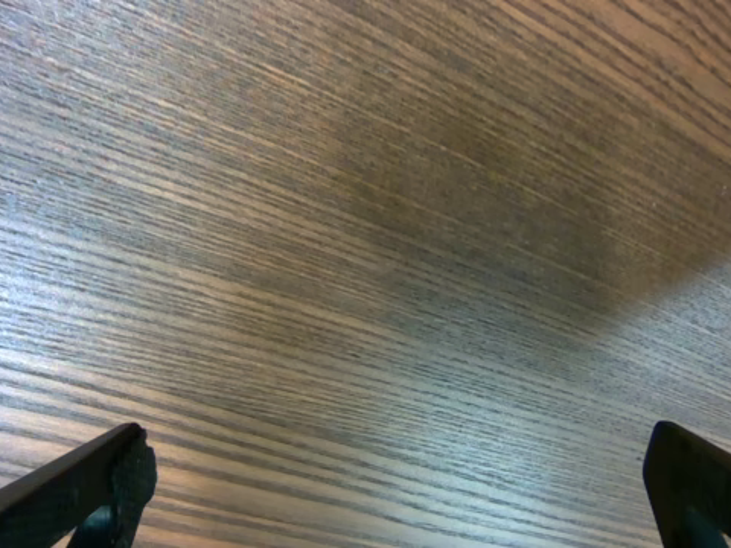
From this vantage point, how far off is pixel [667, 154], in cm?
Approximately 12.7 centimeters.
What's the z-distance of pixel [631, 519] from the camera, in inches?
Approximately 7.1 inches.
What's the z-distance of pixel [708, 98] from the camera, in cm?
Approximately 12.3 centimeters.
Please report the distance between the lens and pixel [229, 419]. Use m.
Approximately 0.138 meters.
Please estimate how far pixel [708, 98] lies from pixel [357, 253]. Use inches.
Approximately 4.0 inches.
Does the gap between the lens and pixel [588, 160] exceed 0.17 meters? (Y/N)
N.
